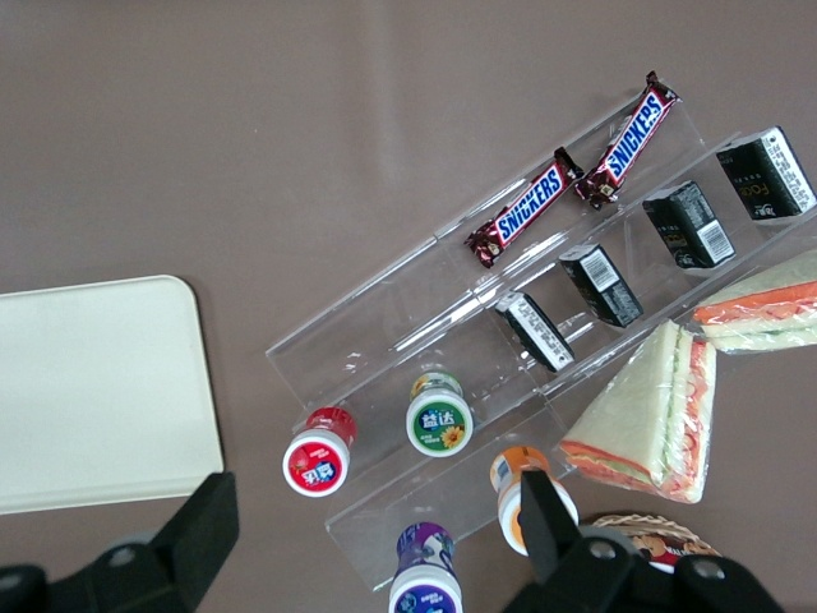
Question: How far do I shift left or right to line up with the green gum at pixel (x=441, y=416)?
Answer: Best guess: 3.1 cm to the right.

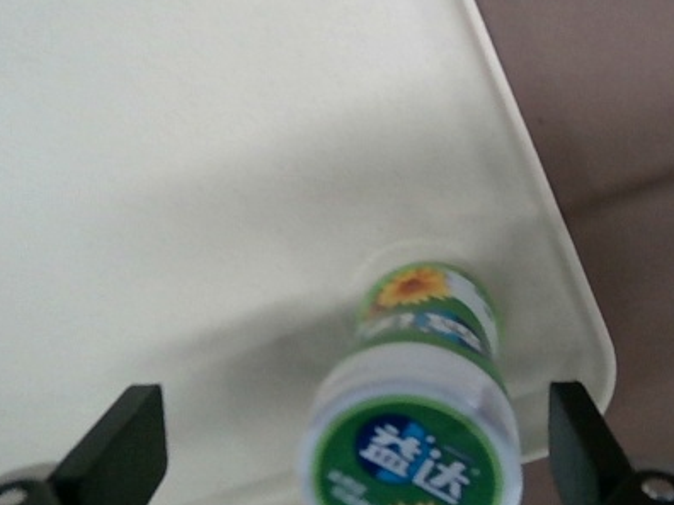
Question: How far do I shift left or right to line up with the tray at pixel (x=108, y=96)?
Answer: Best guess: 9.5 cm to the left.

